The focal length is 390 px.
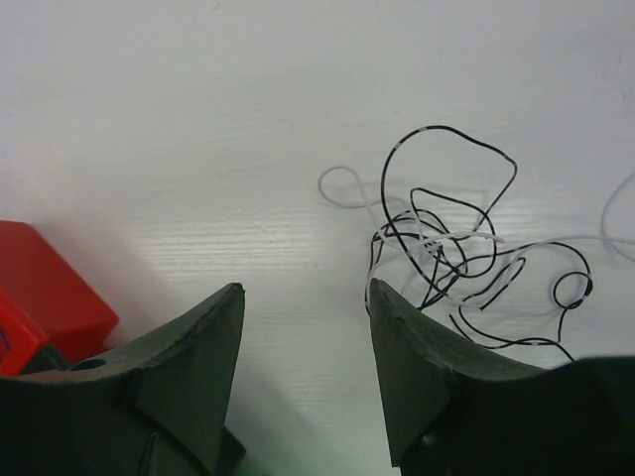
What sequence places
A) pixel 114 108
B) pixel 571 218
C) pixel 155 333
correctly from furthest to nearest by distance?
pixel 114 108
pixel 571 218
pixel 155 333

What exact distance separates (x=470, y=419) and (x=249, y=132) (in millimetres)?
237

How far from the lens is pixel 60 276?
0.248 meters

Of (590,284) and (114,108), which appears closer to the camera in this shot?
(590,284)

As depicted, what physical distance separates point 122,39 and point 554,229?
315mm

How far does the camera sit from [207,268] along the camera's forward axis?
10.12 inches

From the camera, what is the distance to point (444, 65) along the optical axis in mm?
242

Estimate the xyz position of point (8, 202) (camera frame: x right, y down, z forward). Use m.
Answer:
(-0.227, -0.028, 0.283)

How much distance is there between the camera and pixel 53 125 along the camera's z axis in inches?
11.10

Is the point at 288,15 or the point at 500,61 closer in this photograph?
the point at 500,61

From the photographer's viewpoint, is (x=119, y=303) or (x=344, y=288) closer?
(x=344, y=288)

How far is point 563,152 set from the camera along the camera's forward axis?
22.9 centimetres

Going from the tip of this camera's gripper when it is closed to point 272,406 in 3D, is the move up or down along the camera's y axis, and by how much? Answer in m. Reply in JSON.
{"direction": "down", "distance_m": 0.084}

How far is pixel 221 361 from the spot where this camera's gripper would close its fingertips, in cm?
4.6

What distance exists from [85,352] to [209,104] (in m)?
0.175

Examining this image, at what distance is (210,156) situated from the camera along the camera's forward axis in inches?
10.31

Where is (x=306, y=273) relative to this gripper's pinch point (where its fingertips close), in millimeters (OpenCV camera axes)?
(-3, 1, 98)

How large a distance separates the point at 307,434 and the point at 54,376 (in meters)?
0.206

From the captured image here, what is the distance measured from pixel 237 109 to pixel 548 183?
20.0 centimetres

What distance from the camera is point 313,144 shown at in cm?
25.2

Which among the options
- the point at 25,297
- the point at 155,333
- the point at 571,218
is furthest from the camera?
the point at 571,218

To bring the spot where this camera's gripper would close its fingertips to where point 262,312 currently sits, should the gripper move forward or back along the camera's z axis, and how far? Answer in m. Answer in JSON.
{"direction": "forward", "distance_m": 0.100}

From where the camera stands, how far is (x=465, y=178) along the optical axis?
0.236 metres

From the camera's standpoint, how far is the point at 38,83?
0.939 feet

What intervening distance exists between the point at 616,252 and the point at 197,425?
0.787 feet

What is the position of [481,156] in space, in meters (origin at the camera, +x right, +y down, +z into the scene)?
(0.098, -0.051, 0.236)

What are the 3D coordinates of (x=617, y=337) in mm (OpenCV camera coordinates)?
(168, 55, 219)
